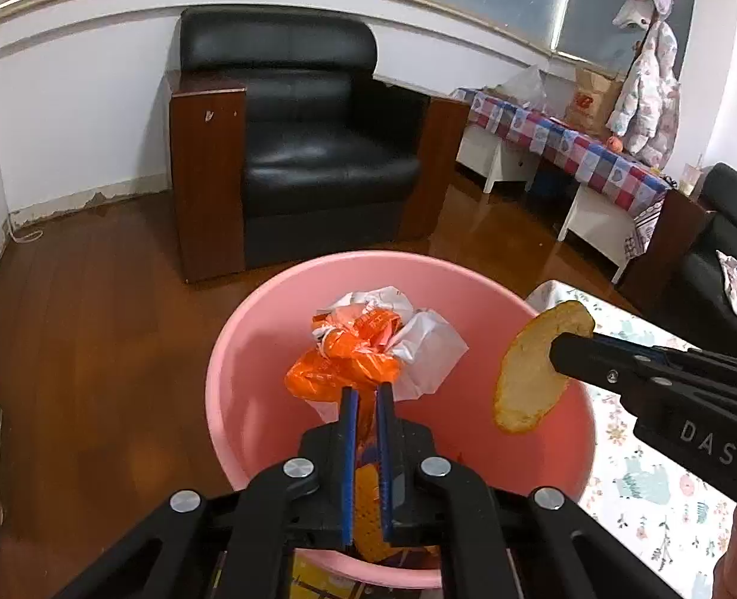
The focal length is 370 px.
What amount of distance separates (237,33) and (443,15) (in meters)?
1.069

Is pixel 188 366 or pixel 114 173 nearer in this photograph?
pixel 188 366

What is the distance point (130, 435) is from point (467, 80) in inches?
88.38

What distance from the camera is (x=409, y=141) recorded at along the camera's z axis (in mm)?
1079

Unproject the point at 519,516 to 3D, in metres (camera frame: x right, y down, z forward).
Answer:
(0.033, 0.048, 0.066)

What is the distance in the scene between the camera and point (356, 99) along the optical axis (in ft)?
4.125

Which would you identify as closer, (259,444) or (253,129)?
(259,444)

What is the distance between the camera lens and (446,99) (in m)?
0.981

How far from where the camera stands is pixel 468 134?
1904mm

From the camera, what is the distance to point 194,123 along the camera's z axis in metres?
0.688

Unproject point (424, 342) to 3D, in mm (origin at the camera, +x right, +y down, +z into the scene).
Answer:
(22, 17, 140)

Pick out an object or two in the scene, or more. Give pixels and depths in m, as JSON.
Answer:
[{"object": "pink basin", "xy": [257, 338], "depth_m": 0.218}, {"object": "checked cloth", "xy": [573, 147], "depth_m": 1.371}, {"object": "black armchair", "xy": [305, 147], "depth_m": 0.978}, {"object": "peel", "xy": [526, 380], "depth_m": 0.155}, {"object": "crumpled orange-and-white plastic bag", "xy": [359, 350], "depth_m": 0.124}]

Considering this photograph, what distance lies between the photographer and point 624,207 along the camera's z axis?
4.115 ft

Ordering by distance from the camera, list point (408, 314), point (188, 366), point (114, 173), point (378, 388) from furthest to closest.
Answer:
1. point (114, 173)
2. point (188, 366)
3. point (408, 314)
4. point (378, 388)

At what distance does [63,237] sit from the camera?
3.413 ft

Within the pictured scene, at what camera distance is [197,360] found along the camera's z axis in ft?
2.578

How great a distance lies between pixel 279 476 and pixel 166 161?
164.0 cm

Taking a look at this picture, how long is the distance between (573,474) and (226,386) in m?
0.192
